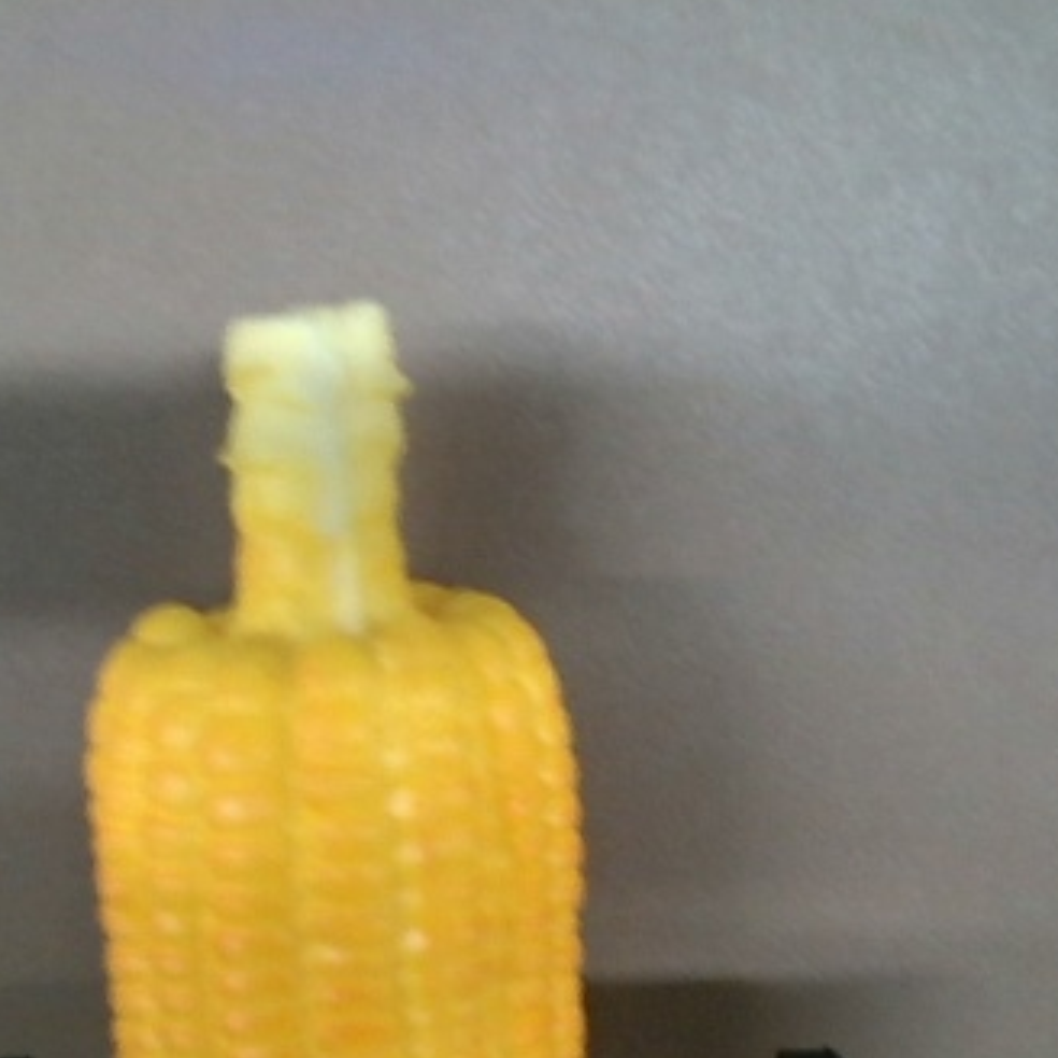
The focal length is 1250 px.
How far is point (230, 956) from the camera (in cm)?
12.2
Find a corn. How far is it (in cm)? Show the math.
Pixel: (333, 795)
Edges: (93, 855), (577, 839)
Apparent size = sqrt((577 - 93)^2 + (855 - 839)^2) = 484 px
Actual size: about 5.0 cm
Depth = focal length * actual size / apparent size = 1250 * 5.0 / 484 = 12.9 cm
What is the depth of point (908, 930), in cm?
16.1
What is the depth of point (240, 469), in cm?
12.9
